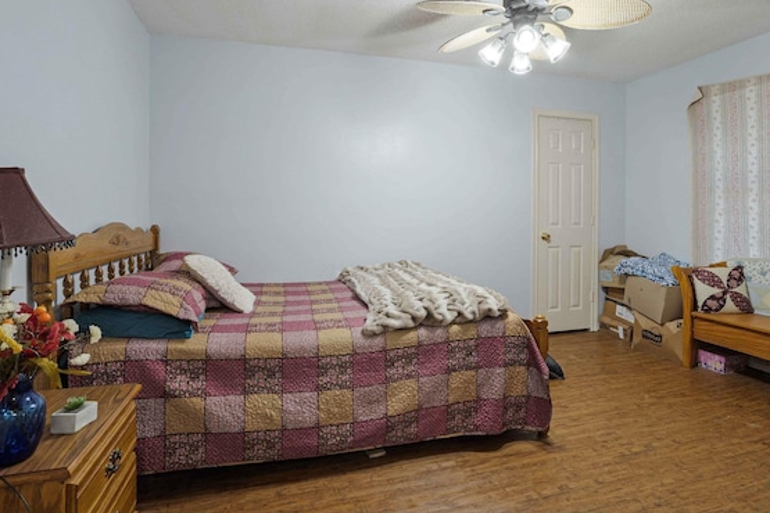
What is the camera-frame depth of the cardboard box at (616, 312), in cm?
417.2
